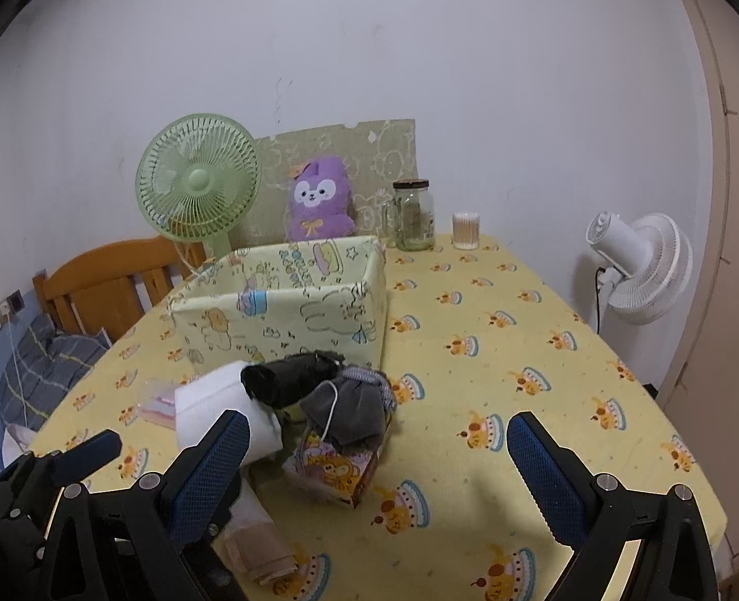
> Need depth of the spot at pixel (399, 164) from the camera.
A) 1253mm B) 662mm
B)
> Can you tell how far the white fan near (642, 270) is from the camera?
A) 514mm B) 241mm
A)
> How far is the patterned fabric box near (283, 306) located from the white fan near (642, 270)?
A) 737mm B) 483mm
A)
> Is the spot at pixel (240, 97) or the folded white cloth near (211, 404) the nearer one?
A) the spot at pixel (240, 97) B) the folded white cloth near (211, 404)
B)
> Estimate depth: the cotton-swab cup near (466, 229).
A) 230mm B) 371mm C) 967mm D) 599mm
D)
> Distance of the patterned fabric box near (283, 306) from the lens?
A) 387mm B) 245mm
B)
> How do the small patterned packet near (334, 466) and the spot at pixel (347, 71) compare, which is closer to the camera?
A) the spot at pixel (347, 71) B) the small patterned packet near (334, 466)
B)
